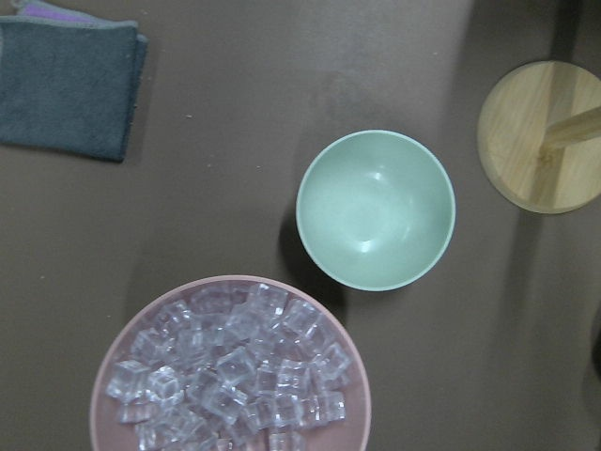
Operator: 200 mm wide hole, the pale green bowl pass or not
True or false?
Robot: true
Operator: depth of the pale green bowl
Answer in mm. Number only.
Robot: 410
